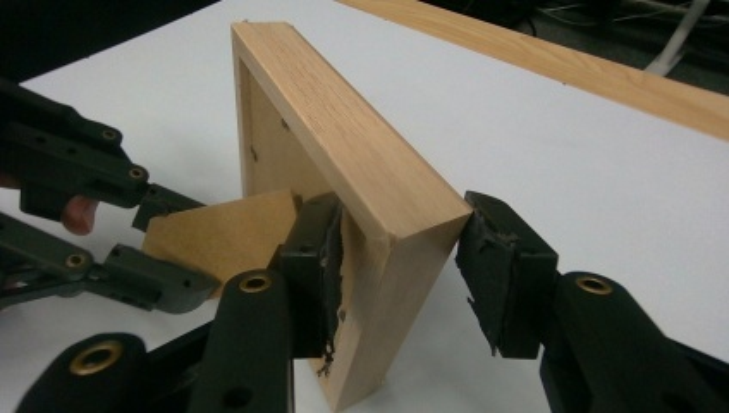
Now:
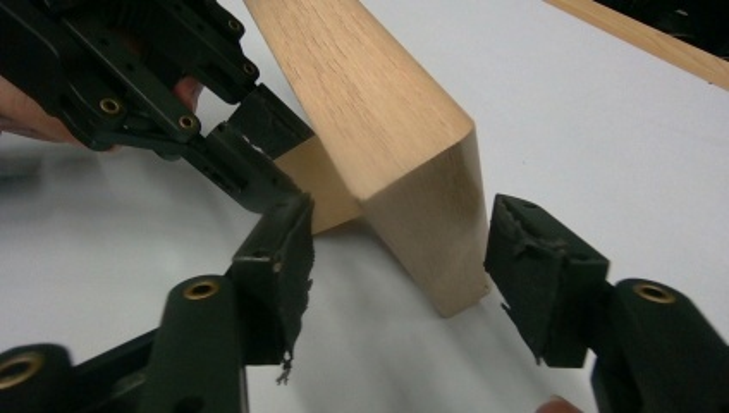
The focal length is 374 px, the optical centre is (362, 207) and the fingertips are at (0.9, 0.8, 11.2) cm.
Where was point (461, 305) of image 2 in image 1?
[354, 398]
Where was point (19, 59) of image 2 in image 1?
out of view
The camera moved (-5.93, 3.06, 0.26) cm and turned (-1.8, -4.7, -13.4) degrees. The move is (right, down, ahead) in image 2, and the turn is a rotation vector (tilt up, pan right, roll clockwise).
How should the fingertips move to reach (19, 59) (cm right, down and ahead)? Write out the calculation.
In image 1: out of view, so can't triangulate
Depth by eye ≈ 11.1 cm
Right of the camera = (x − centre x) × depth / focal length = (19 − 362) × 11.1 / 374 = -10.2 cm
Down from the camera = (y − centre y) × depth / focal length = (59 − 207) × 11.1 / 374 = -4.4 cm
Offset = (right, down, depth) − fingertips = (-10.2, -4.4, 11.1) − (0.9, 0.8, 11.2) = (-11.1, -5.2, -0.1) cm
If I closed now, would that point be between the fingertips? no
